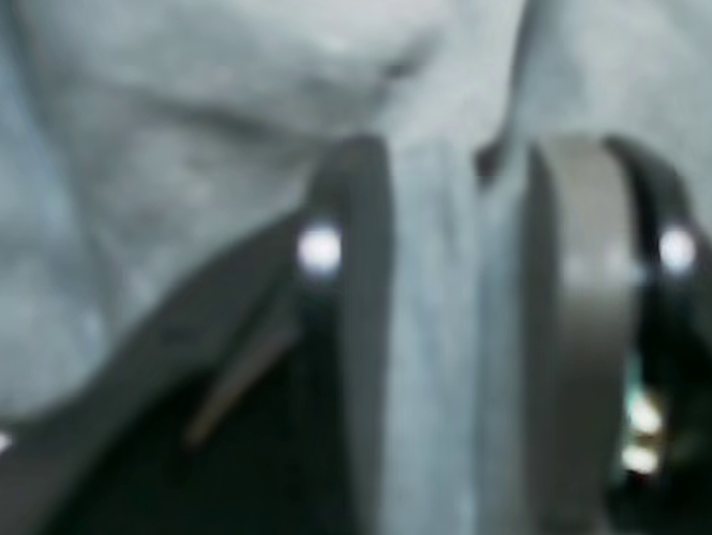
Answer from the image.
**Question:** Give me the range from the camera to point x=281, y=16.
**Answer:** 11.4 cm.

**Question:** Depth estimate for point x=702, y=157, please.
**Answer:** 12.7 cm.

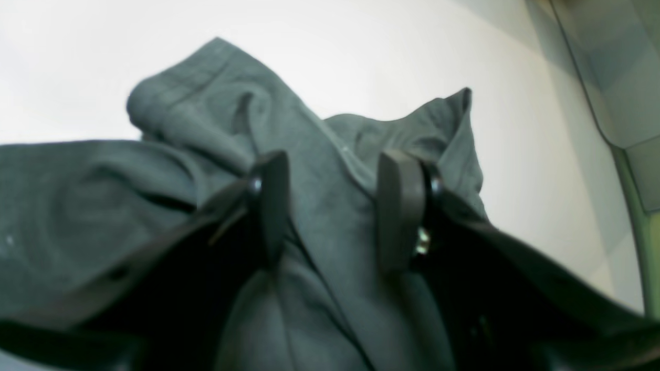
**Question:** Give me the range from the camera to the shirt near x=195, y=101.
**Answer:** 14.7 cm.

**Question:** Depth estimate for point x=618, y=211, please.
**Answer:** 33.9 cm.

